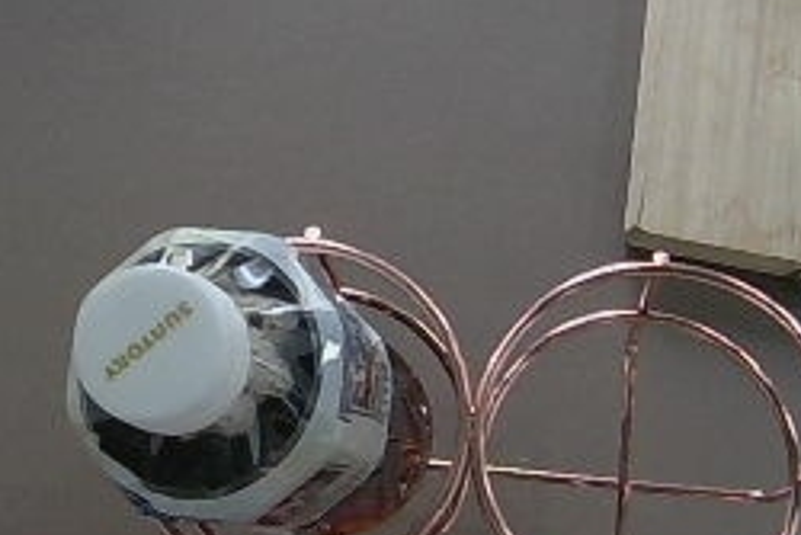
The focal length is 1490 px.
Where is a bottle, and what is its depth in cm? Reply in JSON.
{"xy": [235, 392], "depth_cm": 31.0}
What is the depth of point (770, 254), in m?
0.51
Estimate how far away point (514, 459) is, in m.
0.50
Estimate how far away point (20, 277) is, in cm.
51.2
